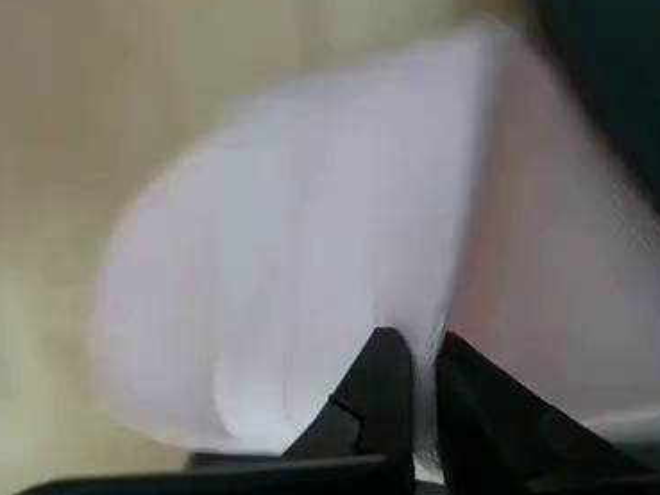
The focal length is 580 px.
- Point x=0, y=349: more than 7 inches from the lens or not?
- yes
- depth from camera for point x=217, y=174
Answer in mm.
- ~202 millimeters
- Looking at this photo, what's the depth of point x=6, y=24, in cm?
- ~21.4 centimeters
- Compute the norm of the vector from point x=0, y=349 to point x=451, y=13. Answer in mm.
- ~237 millimeters
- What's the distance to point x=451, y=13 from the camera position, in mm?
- ~179 millimeters
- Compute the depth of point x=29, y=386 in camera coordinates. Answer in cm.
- ~27.3 centimeters
